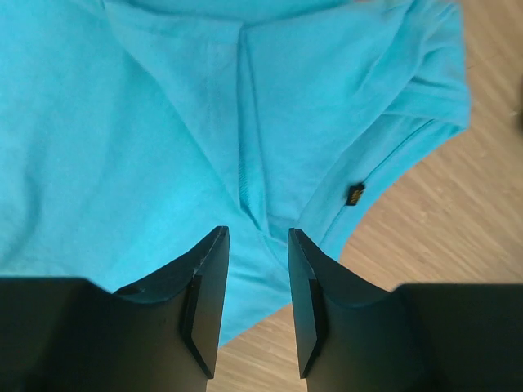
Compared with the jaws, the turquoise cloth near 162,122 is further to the left in the image.
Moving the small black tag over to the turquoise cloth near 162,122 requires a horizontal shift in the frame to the left.
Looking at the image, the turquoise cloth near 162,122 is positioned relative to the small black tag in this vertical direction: up.
